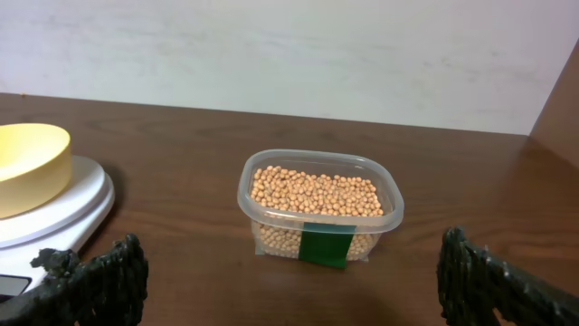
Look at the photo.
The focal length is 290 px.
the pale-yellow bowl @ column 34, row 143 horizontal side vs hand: Left.
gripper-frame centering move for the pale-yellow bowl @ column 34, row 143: 27.6 cm left; 4.2 cm down.
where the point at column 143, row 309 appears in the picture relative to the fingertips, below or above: Below.
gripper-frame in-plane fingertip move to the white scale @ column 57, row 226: 21.0 cm left; 9.3 cm down.
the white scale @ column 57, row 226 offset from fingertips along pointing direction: 14.3 cm.
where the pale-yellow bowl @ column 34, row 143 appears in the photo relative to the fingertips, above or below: Above.
